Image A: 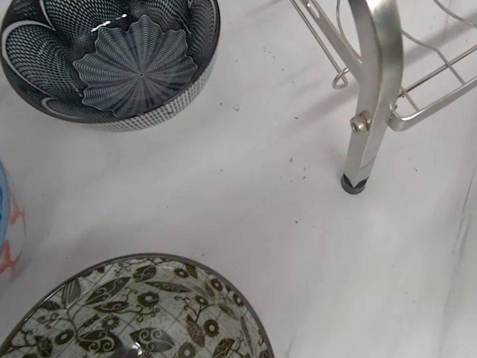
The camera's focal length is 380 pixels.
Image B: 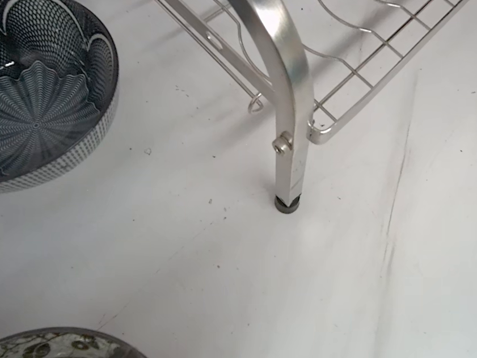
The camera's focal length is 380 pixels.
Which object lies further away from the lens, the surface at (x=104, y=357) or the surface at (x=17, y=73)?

The surface at (x=17, y=73).

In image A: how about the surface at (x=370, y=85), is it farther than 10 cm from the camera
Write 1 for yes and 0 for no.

1

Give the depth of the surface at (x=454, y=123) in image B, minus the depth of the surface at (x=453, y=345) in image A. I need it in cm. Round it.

7 cm.

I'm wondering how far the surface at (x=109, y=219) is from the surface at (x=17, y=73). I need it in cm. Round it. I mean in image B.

10 cm.

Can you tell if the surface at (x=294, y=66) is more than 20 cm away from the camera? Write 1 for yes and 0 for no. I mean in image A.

1

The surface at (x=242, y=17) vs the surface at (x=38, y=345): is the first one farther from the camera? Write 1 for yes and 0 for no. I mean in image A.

1

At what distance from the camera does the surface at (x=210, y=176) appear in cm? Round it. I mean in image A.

26 cm.

